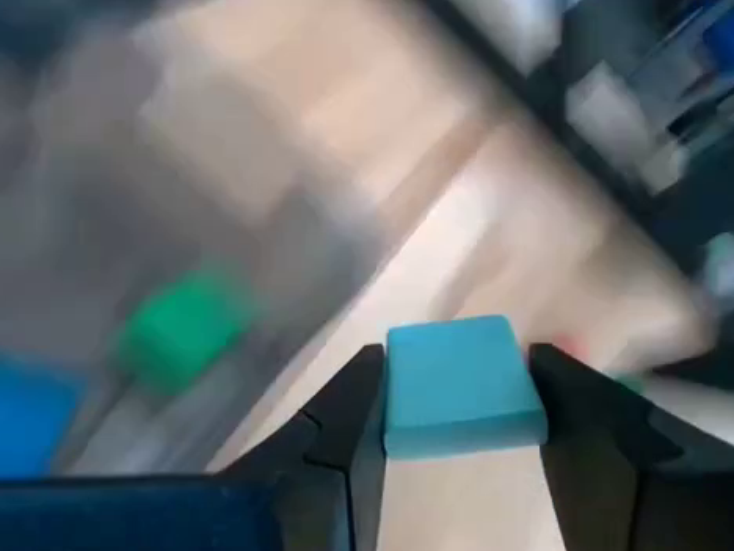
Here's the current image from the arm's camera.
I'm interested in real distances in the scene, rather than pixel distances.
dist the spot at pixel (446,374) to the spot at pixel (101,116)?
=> ~8 inches
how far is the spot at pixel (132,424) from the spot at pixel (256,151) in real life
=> ~6 inches
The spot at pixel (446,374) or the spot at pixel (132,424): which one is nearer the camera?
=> the spot at pixel (446,374)
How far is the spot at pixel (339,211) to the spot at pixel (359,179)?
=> ~1 inch
